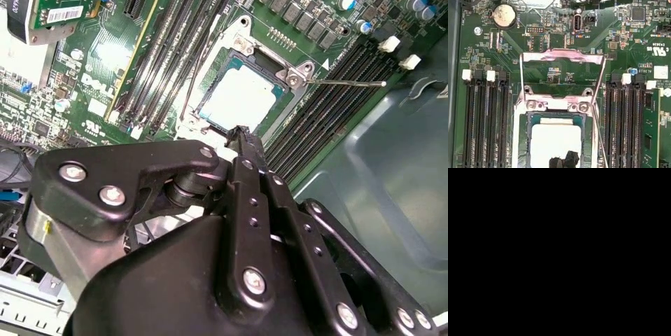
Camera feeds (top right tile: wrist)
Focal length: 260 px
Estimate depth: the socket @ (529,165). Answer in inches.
9.2 inches

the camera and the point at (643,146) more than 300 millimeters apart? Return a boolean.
false

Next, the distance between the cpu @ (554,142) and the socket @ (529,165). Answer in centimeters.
3.1 centimeters

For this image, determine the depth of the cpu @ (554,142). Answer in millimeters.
231 millimeters

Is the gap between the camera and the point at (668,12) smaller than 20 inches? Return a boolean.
true

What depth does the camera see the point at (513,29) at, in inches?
9.2 inches

